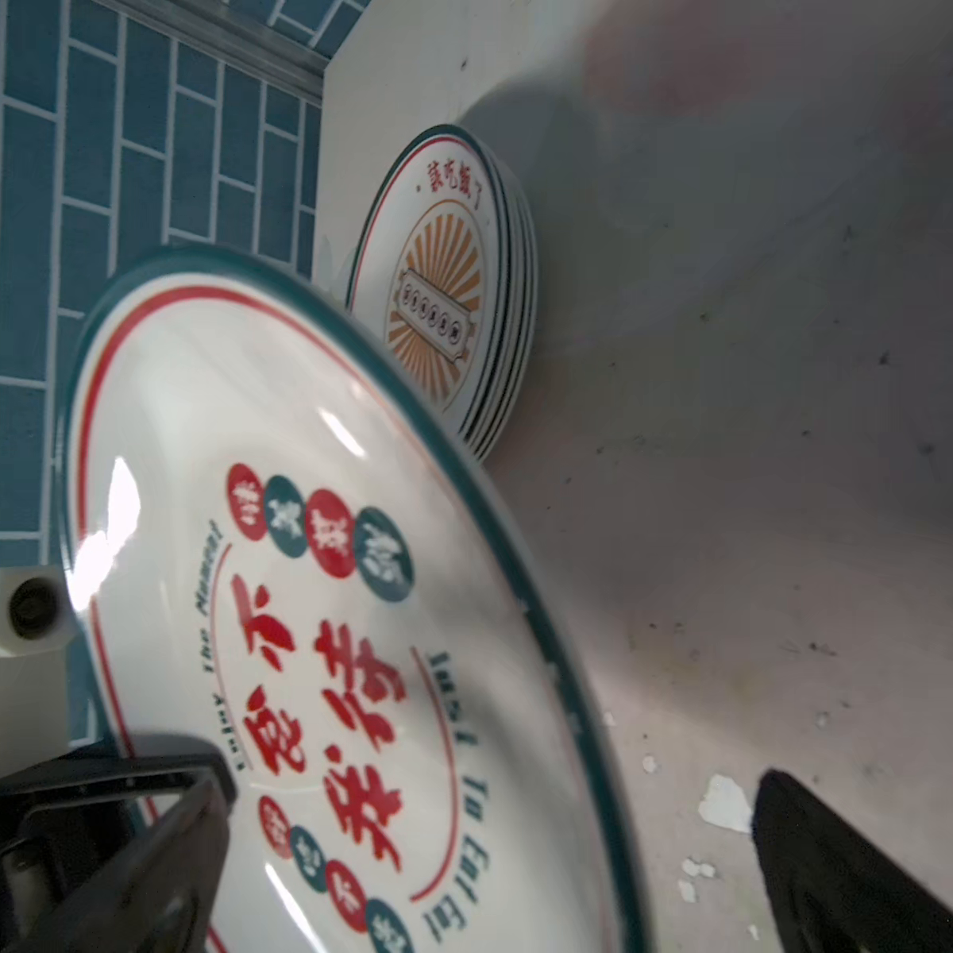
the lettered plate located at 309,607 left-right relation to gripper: Left.
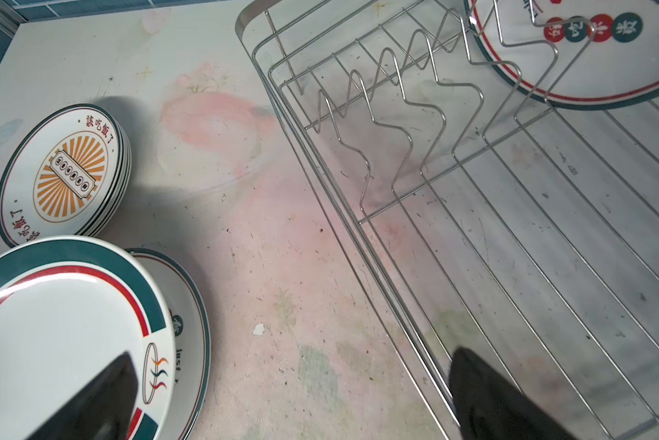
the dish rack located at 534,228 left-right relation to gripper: Right.
